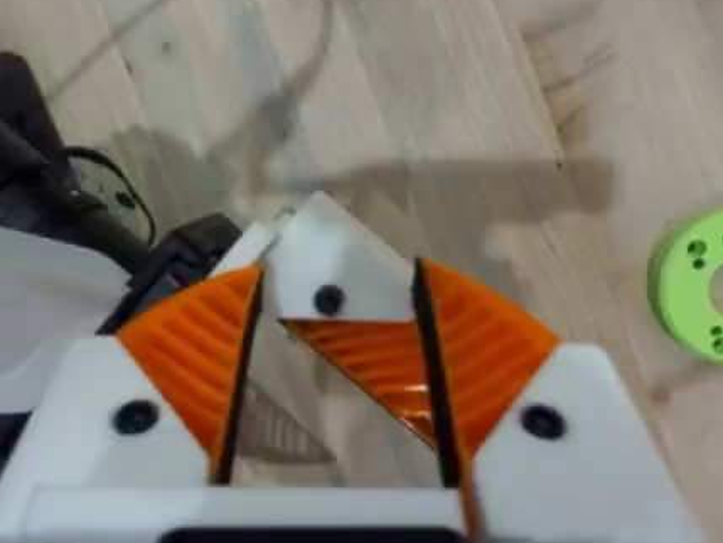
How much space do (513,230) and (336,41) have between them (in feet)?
0.514

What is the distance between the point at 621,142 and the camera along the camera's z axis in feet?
1.201

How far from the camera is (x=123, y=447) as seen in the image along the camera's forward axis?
11.5 cm

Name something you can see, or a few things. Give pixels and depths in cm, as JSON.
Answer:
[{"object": "holder", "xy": [327, 282], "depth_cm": 20.4}]

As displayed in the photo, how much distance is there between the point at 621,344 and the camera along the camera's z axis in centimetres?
38.4

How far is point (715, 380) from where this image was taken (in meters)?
0.383

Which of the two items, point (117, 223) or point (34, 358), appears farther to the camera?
point (117, 223)

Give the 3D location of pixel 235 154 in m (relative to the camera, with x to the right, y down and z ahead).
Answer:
(-0.080, -0.074, 0.383)

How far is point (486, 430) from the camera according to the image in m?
0.124

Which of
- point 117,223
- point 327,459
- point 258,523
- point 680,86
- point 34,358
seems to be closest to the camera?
point 258,523

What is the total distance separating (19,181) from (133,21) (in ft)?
0.650

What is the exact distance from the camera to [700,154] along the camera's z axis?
1.195ft

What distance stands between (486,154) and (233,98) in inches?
6.26

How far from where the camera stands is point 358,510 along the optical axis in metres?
0.102

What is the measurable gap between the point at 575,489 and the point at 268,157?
0.307m

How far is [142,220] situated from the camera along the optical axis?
39.3cm

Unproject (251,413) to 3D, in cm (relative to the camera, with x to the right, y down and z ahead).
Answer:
(-7.3, 9.4, 40.8)
